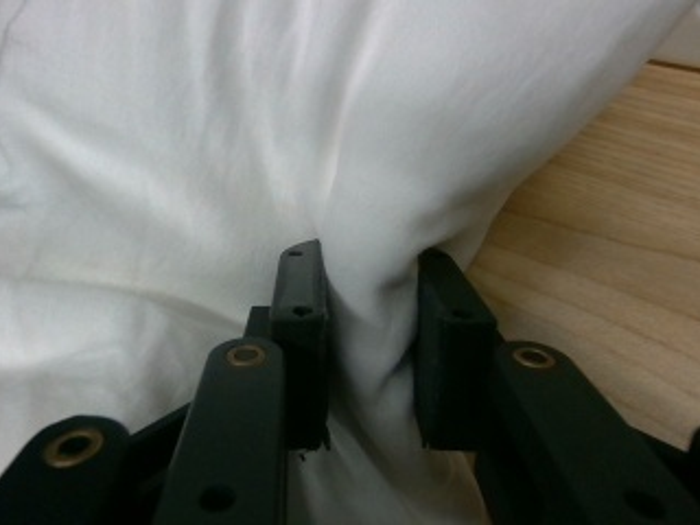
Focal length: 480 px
Query: Compare the surface at 528,141 with the surface at 569,320: which one is closer to the camera?
Result: The surface at 528,141.
Query: Taking depth into account, what's the distance between the surface at 112,471 and the surface at 134,53, in centimeters? No need to be exact.
Result: 11 centimetres.
Query: Is it the case that the surface at 112,471 is closer to the camera than the surface at 320,471? Return a boolean.
Result: True
Query: Tell which is farther away: the surface at 134,53 or the surface at 112,464.
Result: The surface at 134,53.
Query: What is the true 3D distance from the surface at 248,25 to the surface at 320,471, in centimeters? No need to be exact.
Result: 10 centimetres.
Query: need distance the surface at 569,320 to the surface at 112,464
Measure in centimeters. No need to be exact.
Result: 10 centimetres.
Query: Need depth of the surface at 248,25 from the camera. Measure in centimeters. No need to be exact.
Result: 11 centimetres.
